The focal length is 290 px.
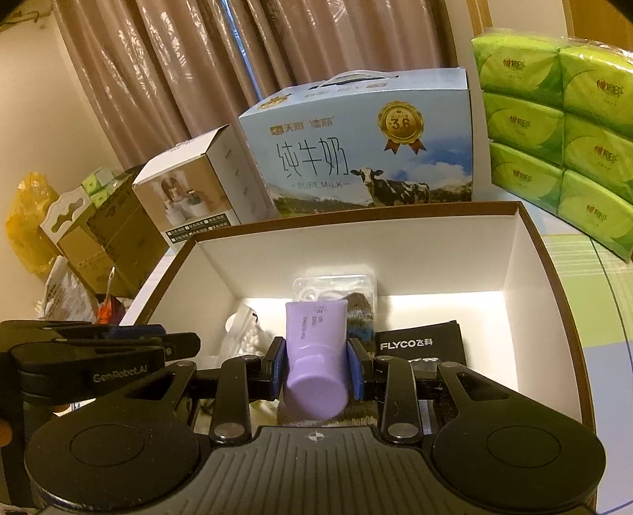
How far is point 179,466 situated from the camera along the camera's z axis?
0.04 meters

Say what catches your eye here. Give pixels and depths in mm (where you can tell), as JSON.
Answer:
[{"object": "black FLYCO packet", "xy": [419, 345], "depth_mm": 223}, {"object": "purple tube", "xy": [317, 329]}]

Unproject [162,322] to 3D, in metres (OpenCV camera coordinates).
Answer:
(-0.154, 0.049, 0.266)

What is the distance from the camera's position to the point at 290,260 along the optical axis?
0.31 meters

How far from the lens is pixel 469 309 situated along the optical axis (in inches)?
10.93

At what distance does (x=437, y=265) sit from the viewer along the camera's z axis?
0.893ft

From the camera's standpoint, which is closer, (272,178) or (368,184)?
(368,184)

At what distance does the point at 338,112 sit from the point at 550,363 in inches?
11.69

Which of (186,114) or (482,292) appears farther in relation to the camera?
(186,114)

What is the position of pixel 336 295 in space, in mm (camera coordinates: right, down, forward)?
(20, 21, 291)

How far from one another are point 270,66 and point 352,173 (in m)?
1.01

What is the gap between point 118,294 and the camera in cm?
96.0

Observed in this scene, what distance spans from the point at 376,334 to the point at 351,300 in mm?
38

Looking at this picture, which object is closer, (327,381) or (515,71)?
(327,381)

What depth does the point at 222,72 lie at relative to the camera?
3.321 ft

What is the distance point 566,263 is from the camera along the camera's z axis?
268mm

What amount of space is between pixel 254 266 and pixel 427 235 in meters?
0.19

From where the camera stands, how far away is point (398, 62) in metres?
0.92
